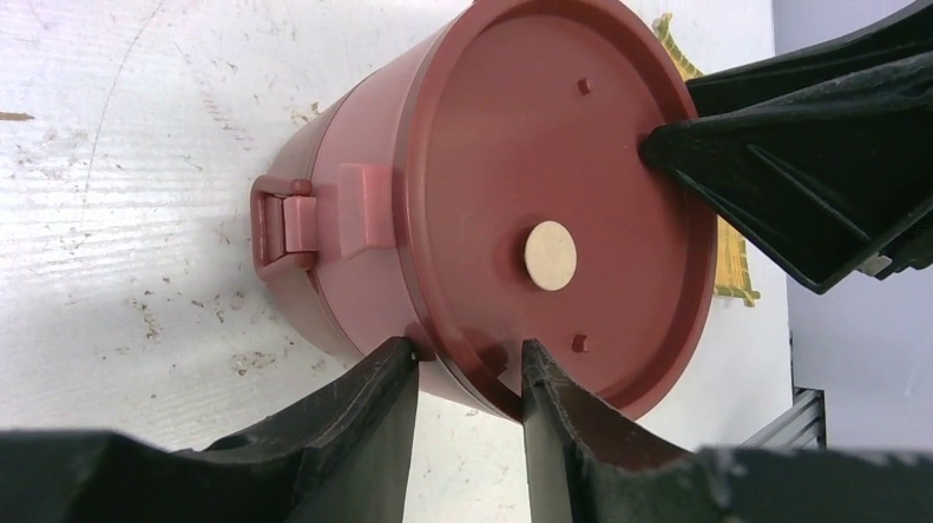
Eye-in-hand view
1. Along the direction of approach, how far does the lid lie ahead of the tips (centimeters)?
6.9 cm
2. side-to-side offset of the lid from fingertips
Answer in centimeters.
2.5 cm to the right
